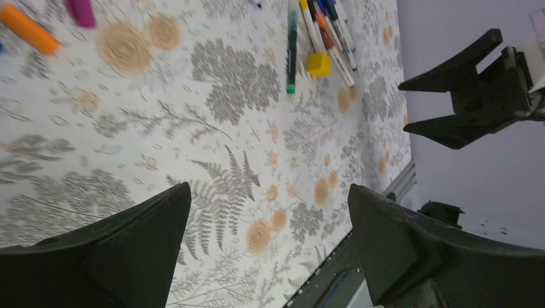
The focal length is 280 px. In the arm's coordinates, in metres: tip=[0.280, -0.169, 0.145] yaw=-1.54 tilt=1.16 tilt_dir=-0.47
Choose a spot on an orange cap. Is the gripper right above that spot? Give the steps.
Orange cap: pixel (16, 20)
Going straight down, the gripper lands at: (156, 184)
Gap right in the image ≈ -0.095 m
Gap up in the image ≈ 0.101 m
Image right, in the arm's axes = (cos(yaw), sin(yaw)) = (cos(-1.54), sin(-1.54)) = (0.031, -1.000)
Image up, in the arm's axes = (-sin(yaw), cos(yaw)) = (1.000, 0.031)
Move = gap right * image right + gap up * image up = -0.095 * (0.031, -1.000) + 0.101 * (1.000, 0.031) = (0.098, 0.098) m
Goal = tip + move = (0.280, -0.169) + (0.098, 0.098) = (0.378, -0.071) m
Length of the move = sqrt(0.098^2 + 0.098^2) = 0.139 m
Lined up (within 0.02 m)? 0.139 >= 0.02, so no
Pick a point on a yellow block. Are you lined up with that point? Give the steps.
Yellow block: pixel (319, 65)
Going straight down, the gripper lands at: (156, 184)
Gap right in the image ≈ 0.220 m
Gap up in the image ≈ 0.163 m
Image right, in the arm's axes = (cos(yaw), sin(yaw)) = (cos(-1.54), sin(-1.54)) = (0.031, -1.000)
Image up, in the arm's axes = (-sin(yaw), cos(yaw)) = (1.000, 0.031)
Move = gap right * image right + gap up * image up = 0.220 * (0.031, -1.000) + 0.163 * (1.000, 0.031) = (0.170, -0.215) m
Goal = tip + move = (0.280, -0.169) + (0.170, -0.215) = (0.450, -0.384) m
Length of the move = sqrt(0.170^2 + (-0.215)^2) = 0.274 m
Lined up (within 0.02 m)? 0.274 >= 0.02, so no
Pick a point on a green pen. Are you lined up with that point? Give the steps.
Green pen: pixel (294, 56)
Going straight down, the gripper lands at: (156, 184)
Gap right in the image ≈ 0.179 m
Gap up in the image ≈ 0.168 m
Image right, in the arm's axes = (cos(yaw), sin(yaw)) = (cos(-1.54), sin(-1.54)) = (0.031, -1.000)
Image up, in the arm's axes = (-sin(yaw), cos(yaw)) = (1.000, 0.031)
Move = gap right * image right + gap up * image up = 0.179 * (0.031, -1.000) + 0.168 * (1.000, 0.031) = (0.174, -0.174) m
Goal = tip + move = (0.280, -0.169) + (0.174, -0.174) = (0.454, -0.343) m
Length of the move = sqrt(0.174^2 + (-0.174)^2) = 0.246 m
Lined up (within 0.02 m)? 0.246 >= 0.02, so no
